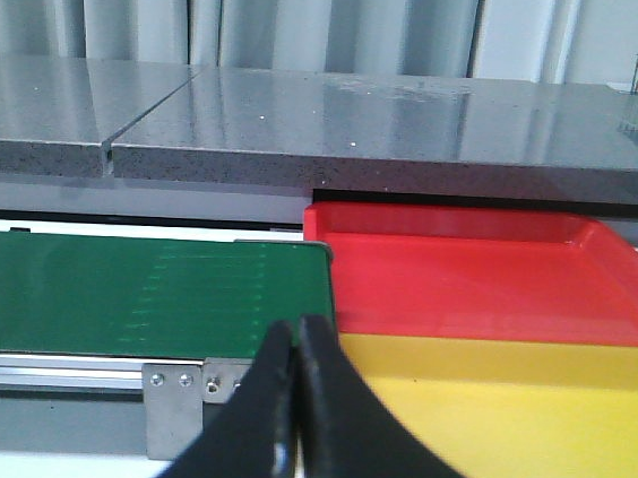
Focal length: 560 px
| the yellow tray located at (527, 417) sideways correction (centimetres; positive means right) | 15.0 |
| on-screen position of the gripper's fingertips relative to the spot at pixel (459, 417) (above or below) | above |
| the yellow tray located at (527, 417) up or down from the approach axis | down |
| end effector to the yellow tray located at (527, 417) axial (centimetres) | 20.0 |
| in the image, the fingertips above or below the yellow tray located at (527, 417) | above |
